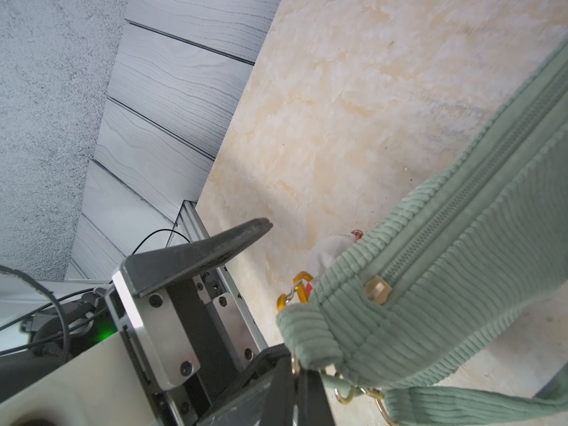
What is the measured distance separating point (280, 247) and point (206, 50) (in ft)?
1.392

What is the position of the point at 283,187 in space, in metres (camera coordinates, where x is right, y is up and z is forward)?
(0.000, 0.036, 0.396)

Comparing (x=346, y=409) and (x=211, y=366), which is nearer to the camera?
(x=211, y=366)

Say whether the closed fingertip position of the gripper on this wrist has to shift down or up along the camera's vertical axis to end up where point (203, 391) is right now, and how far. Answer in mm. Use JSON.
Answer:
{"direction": "down", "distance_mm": 34}

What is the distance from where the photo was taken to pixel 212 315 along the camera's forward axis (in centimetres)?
15.1

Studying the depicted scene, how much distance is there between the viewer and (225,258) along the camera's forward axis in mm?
155

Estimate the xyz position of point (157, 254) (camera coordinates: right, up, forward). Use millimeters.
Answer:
(-67, -21, 129)

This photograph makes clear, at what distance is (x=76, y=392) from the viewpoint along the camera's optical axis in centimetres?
9.1

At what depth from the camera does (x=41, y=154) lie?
51.1 centimetres

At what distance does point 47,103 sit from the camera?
475 mm

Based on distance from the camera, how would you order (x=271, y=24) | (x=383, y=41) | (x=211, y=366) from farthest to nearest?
(x=271, y=24) → (x=383, y=41) → (x=211, y=366)

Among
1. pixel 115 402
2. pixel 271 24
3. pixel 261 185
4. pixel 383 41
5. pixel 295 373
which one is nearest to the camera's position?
pixel 295 373

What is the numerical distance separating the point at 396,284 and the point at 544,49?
0.251m

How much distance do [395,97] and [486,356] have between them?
0.847 ft

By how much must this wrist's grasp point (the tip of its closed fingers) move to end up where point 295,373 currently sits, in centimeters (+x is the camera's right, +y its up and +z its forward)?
(0.0, 0.4, -1.3)

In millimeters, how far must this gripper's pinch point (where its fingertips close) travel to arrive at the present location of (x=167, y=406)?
74

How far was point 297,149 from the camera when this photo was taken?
15.31 inches

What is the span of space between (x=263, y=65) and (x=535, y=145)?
1.650 feet

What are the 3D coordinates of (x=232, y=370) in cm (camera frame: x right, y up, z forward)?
(-3.2, -9.2, 14.4)

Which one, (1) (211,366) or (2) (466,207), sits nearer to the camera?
(2) (466,207)

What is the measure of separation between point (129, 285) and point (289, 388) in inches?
3.83

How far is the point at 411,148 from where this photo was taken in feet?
0.850

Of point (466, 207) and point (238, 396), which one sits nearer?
point (466, 207)

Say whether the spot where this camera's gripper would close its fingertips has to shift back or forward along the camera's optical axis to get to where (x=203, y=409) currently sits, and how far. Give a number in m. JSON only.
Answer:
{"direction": "forward", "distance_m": 0.031}

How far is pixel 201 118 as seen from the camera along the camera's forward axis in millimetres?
583

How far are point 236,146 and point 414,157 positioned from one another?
373 millimetres

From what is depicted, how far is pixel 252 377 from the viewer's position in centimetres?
13.6
